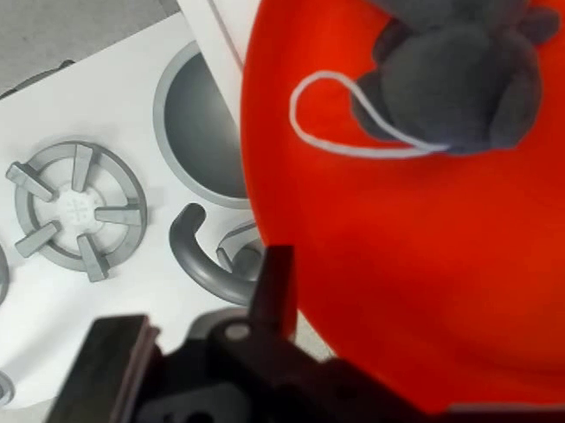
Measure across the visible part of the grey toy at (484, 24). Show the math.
Real size ≈ 4.7 cm
Edges: (379, 35), (559, 17)
Apparent size = √((559 − 379)² + (35 − 17)²) = 181 px
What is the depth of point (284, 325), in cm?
12.5
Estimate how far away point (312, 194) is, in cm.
18.7
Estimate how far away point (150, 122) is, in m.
0.591
